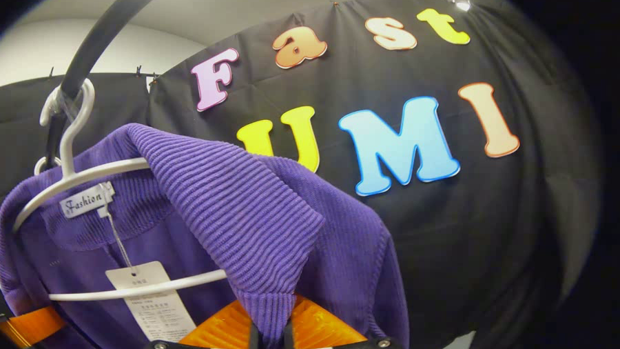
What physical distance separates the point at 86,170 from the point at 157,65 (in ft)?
7.27

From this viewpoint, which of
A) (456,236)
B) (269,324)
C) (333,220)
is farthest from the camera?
(456,236)

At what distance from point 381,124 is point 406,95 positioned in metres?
0.17

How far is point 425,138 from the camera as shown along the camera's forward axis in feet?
2.23

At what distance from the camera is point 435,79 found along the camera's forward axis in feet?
2.19

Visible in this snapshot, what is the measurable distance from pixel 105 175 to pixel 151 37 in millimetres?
2648

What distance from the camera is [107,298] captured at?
7.9 cm

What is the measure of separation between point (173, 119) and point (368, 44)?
1.02 meters

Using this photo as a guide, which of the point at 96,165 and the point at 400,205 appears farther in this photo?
the point at 400,205

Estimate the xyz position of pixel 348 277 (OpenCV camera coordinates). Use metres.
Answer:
(0.025, 0.066, 0.113)

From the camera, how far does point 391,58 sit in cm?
71.9

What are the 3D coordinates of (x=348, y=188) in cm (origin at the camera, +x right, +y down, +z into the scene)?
(13.5, 5.4, 76.5)

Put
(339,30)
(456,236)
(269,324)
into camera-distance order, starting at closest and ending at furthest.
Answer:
1. (269,324)
2. (456,236)
3. (339,30)

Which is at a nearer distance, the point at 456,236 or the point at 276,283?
the point at 276,283

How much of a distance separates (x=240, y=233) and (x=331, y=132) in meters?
0.75

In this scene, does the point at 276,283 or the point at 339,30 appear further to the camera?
the point at 339,30

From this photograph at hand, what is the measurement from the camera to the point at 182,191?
76 mm

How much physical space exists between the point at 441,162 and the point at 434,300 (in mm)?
584

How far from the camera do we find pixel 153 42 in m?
1.48

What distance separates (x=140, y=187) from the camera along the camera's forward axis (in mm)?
97

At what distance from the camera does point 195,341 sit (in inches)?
2.22

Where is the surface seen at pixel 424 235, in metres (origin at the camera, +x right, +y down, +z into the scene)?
(0.407, 0.225, 0.668)

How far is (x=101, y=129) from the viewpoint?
0.73 m
